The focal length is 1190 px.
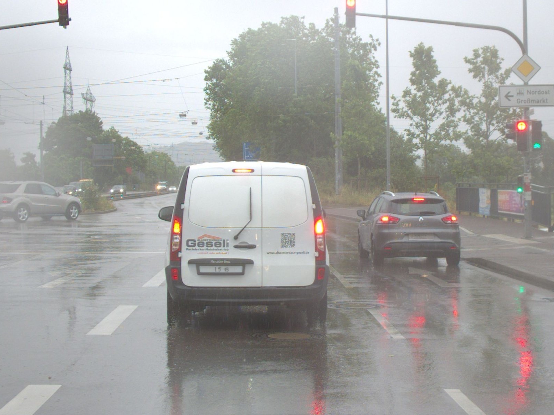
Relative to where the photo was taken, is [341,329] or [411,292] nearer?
[341,329]

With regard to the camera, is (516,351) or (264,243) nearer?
(264,243)

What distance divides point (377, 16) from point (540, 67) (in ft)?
15.1

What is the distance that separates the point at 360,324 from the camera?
12197 mm

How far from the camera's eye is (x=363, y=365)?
33.2 ft

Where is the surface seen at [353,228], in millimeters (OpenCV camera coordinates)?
(788, 212, 12322)

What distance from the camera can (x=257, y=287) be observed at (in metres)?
12.3

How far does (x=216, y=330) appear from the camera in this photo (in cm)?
1224

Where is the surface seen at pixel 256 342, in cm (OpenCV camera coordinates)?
(-22, 139, 1223)

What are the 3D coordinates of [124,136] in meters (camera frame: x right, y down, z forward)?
(-1.56, -0.72, 12.17)

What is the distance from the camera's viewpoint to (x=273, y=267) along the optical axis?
1229 cm

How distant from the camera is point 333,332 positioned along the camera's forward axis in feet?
40.3

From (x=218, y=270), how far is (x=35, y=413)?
14.9 ft

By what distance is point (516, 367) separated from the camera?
32038 millimetres

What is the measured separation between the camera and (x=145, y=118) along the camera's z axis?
40.2 feet

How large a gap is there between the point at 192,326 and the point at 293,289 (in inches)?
44.0

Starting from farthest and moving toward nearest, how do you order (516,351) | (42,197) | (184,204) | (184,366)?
(42,197) > (516,351) > (184,204) > (184,366)

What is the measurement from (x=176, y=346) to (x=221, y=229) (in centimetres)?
128

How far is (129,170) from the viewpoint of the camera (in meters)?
12.2

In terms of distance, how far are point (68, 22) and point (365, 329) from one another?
836 inches

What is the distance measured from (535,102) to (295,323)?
21.1m

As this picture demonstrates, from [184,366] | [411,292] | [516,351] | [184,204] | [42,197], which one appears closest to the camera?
[184,366]

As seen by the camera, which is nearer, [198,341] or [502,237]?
[198,341]
